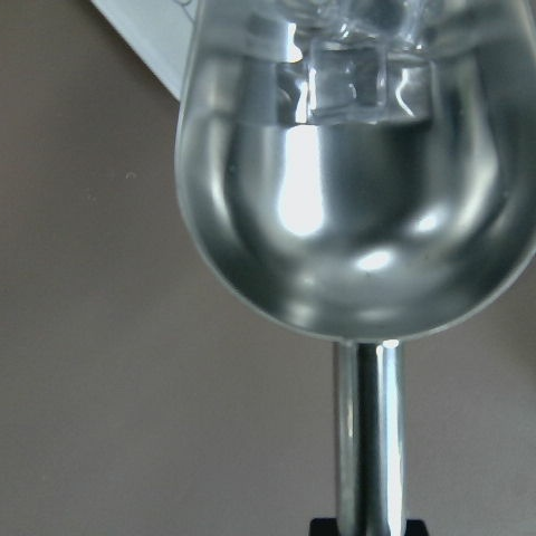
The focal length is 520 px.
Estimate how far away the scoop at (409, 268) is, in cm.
12.9
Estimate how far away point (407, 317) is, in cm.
12.1
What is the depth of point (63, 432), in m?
0.337
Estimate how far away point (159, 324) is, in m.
0.332
